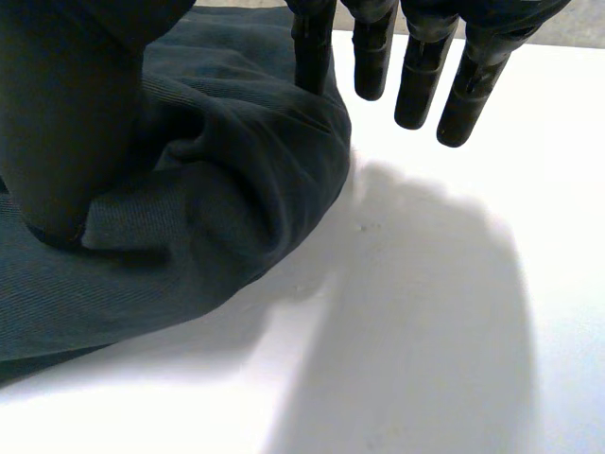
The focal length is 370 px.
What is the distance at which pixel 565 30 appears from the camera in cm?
52.5

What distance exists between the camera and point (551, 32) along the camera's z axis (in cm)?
53.1
